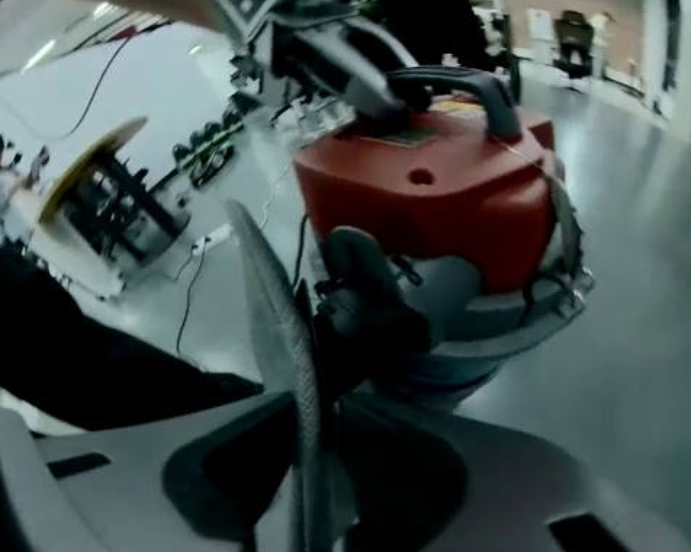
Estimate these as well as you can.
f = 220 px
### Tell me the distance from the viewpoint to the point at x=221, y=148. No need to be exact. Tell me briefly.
It's 1.94 m away.

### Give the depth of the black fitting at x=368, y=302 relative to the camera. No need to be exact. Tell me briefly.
Approximately 0.12 m.

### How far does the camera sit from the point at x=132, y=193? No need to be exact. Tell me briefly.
The depth is 0.97 m.

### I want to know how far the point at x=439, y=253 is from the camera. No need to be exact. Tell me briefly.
Estimated at 0.12 m.

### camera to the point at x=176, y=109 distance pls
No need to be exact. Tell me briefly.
I'd estimate 2.43 m.

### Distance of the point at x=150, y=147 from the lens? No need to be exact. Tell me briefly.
2.45 m.

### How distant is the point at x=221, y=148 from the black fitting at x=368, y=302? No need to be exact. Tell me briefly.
Just about 2.63 m.

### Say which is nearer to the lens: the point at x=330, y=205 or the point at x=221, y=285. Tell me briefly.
Going with the point at x=330, y=205.

